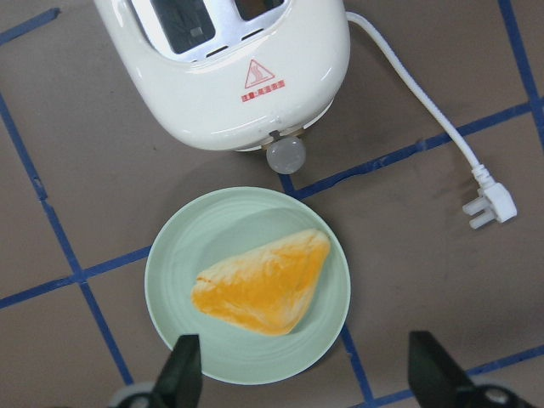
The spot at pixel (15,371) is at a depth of 17.2 in.
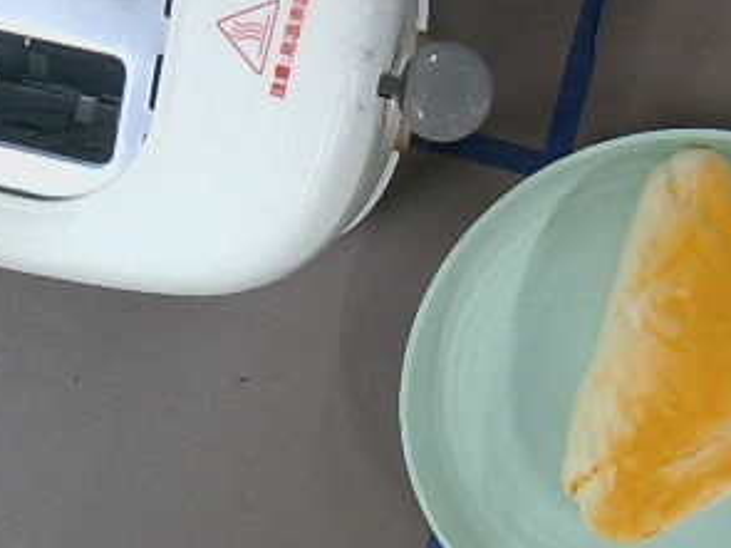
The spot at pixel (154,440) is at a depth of 18.1 in.
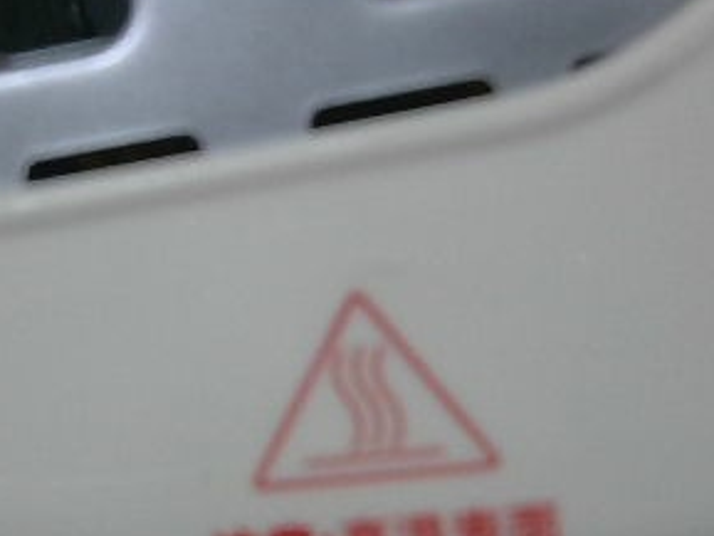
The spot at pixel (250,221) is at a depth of 3.3 in.
